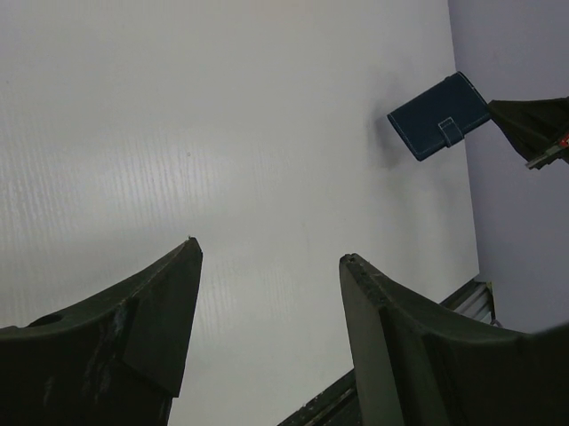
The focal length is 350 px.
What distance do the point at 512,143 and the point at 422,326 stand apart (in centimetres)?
45.1

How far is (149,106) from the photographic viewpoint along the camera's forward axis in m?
0.260

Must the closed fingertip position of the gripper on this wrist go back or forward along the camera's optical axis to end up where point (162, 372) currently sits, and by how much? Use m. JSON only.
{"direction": "back", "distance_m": 0.047}

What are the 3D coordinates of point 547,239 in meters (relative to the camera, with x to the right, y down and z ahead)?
(0.526, 0.044, 0.696)

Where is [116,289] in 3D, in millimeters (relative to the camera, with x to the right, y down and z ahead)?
(-49, 21, 100)

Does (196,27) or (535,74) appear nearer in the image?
(196,27)

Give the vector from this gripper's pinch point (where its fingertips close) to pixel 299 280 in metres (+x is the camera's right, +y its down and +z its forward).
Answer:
(0.019, 0.046, 0.211)

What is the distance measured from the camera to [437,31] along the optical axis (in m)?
0.686

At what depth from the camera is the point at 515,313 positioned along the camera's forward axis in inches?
29.62

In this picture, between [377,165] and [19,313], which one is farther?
[377,165]

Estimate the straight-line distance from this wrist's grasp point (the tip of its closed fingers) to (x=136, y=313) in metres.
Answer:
0.071

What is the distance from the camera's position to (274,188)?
0.344 m

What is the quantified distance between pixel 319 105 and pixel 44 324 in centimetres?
37.4

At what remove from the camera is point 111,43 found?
0.243 metres

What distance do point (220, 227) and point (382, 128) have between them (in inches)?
12.44

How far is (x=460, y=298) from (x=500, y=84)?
17.78 inches

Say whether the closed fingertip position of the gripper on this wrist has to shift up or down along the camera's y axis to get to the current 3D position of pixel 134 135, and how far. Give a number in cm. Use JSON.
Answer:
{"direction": "up", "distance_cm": 7.8}

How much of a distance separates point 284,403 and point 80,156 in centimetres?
27.9

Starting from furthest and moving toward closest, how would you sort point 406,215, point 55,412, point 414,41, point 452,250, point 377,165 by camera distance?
1. point 452,250
2. point 414,41
3. point 406,215
4. point 377,165
5. point 55,412

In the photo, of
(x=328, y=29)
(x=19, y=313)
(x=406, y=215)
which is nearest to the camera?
(x=19, y=313)

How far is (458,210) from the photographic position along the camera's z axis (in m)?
0.696

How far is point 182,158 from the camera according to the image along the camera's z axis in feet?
0.907

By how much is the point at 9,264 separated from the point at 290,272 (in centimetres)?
22.7

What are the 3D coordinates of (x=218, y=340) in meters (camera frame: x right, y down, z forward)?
(-0.057, 0.102, 0.288)

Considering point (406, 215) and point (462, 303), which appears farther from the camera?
point (462, 303)

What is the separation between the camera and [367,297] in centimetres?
10.2

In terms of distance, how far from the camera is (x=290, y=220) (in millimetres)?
357
